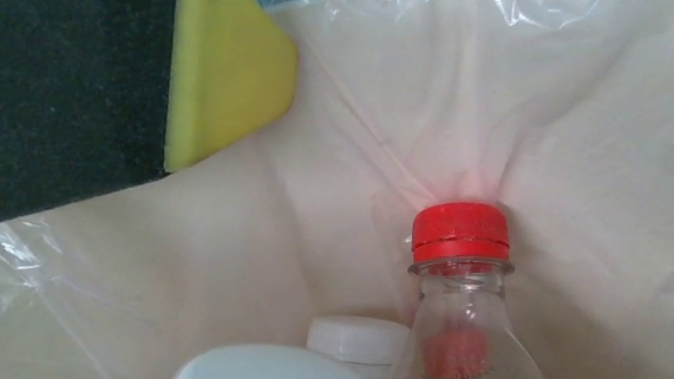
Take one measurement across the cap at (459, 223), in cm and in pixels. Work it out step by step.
Physical span: about 1.4 cm
Edges: (459, 202), (461, 255)
Span in pixels = sqrt((461 - 459)^2 + (255 - 202)^2) = 53 px
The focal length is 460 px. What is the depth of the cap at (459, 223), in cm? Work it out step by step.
Depth = focal length * physical span / span in pixels = 460 * 1.4 / 53 = 12.2 cm
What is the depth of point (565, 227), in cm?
12.8
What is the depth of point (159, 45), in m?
0.066
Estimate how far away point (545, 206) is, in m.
0.127
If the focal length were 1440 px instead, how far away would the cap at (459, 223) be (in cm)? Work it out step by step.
Depth = focal length * physical span / span in pixels = 1440 * 1.4 / 53 = 38.0 cm
